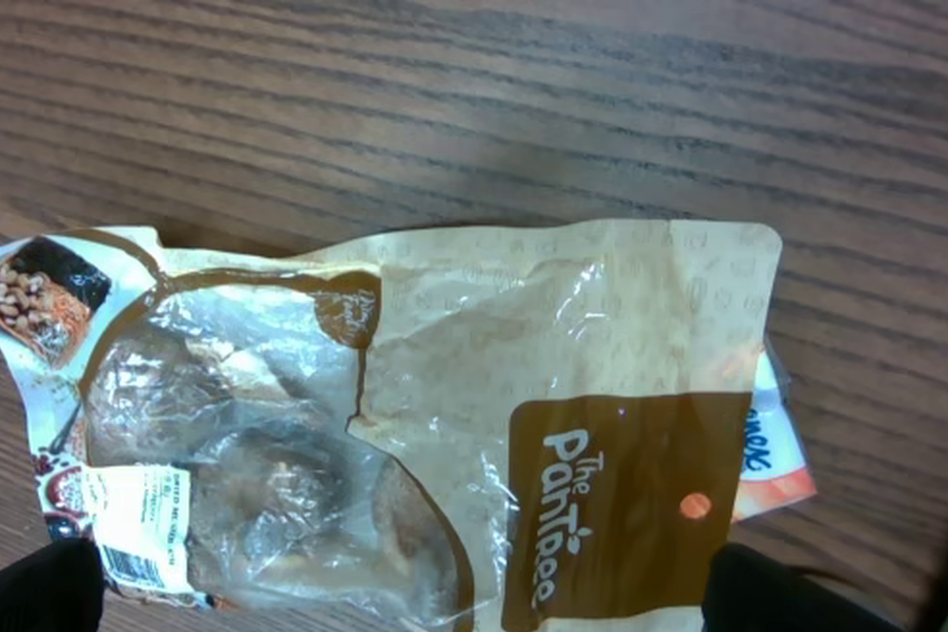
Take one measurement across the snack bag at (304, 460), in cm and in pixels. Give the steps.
Physical size ≈ 23.1 cm
Edges: (34, 464), (799, 454)
Apparent size = √((799 - 34)² + (464 - 454)²) = 765 px
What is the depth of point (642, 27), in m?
0.170
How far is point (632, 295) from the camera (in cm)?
15.2
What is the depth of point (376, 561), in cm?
19.2
